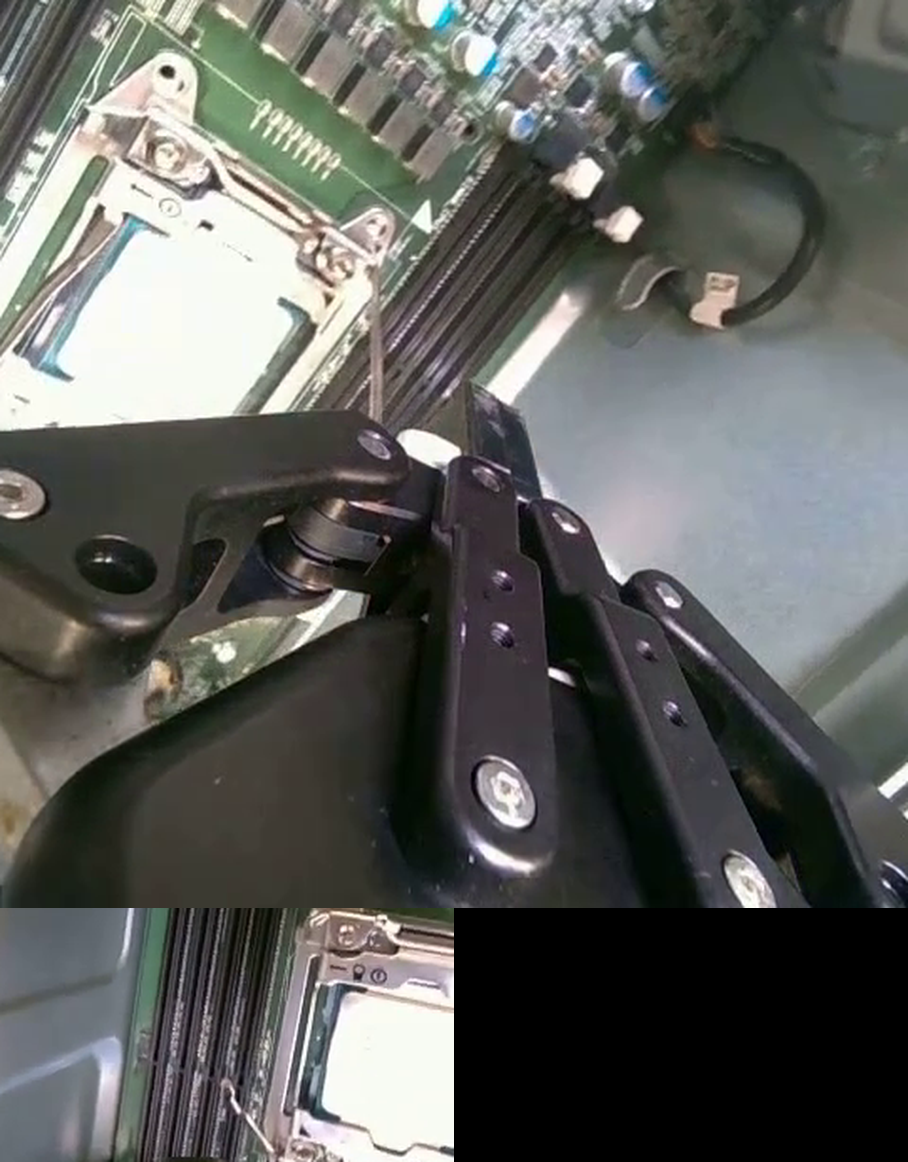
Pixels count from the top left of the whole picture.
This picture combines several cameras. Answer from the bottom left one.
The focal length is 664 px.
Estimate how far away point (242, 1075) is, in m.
0.22
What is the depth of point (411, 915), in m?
0.19
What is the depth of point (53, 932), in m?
0.18
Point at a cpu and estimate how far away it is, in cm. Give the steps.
Position in the image: (404, 1062)
Edges: (389, 1149), (420, 1007)
Span in the image = √((420 - 389)² + (1149 - 1007)²) = 145 px
True span ≈ 4.3 cm
Depth = focal length × true span / span in the image = 664 × 4.3 / 145 = 19.7 cm
